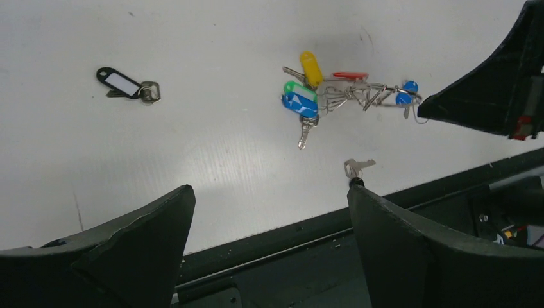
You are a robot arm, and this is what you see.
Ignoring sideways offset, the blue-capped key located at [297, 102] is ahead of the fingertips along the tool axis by 19.5 centimeters.
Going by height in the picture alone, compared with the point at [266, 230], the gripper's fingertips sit higher.
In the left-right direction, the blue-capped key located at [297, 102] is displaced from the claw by 2.8 centimeters to the right.
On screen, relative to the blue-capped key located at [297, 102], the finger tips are lower.
